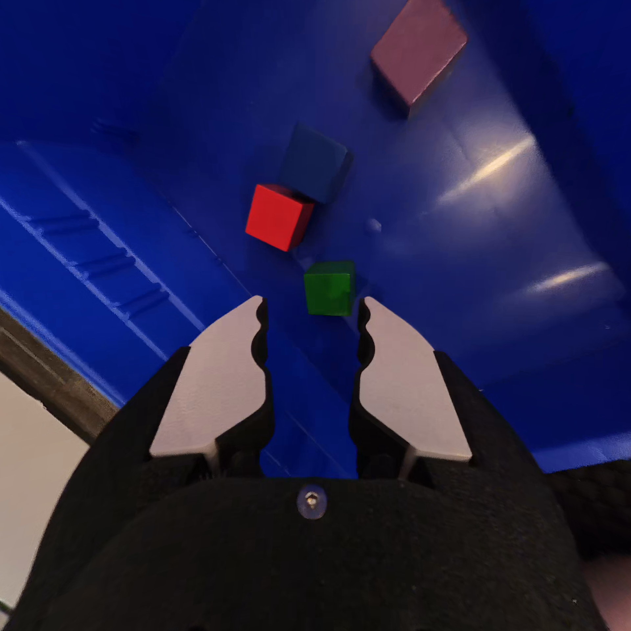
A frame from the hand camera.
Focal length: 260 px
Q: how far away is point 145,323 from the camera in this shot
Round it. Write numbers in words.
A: thirteen centimetres
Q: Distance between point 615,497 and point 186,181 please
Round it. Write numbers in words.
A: thirty-three centimetres
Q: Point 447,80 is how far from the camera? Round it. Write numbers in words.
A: twelve centimetres
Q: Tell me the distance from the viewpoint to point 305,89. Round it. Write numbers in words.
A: thirteen centimetres
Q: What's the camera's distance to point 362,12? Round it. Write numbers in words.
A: eleven centimetres
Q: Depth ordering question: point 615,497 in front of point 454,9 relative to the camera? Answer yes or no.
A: no
